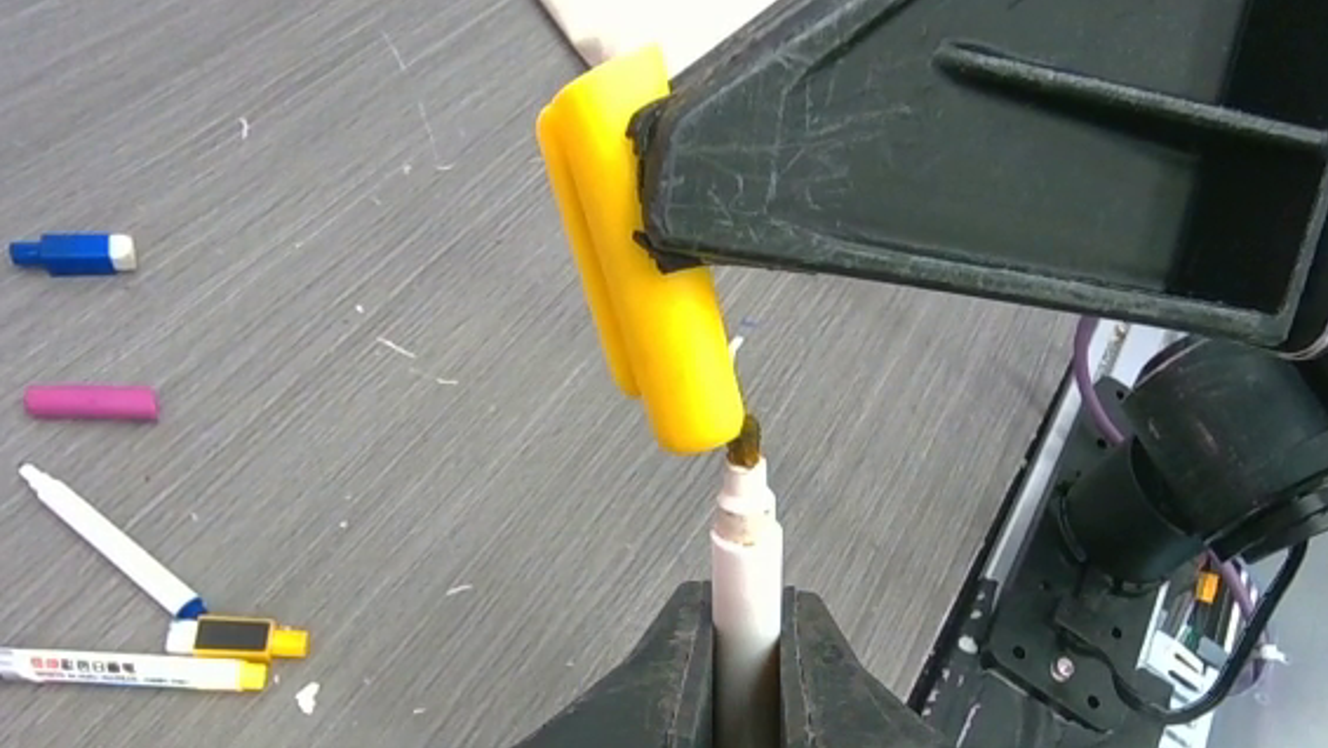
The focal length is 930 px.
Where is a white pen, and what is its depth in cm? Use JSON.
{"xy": [153, 579], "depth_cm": 31.6}
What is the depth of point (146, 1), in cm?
43.7
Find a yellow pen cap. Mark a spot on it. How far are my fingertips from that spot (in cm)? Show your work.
Where the fingertips would meet: at (738, 608), depth ≈ 14.9 cm
Yellow pen cap: at (661, 328), depth ≈ 9.7 cm
Forward = object depth - fingertip depth = 9.7 - 14.9 = -5.2 cm
Right of the fingertips ≈ -0.7 cm
Down from the fingertips ≈ -3.5 cm
Total distance = sqrt(forward^2 + right^2 + down^2) = sqrt((-5.2)^2 + (-0.7)^2 + (-3.5)^2) = 6.3 cm
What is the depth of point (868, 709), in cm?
9.5
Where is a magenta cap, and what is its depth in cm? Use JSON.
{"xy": [50, 403], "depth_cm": 33.2}
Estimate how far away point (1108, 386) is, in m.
0.51
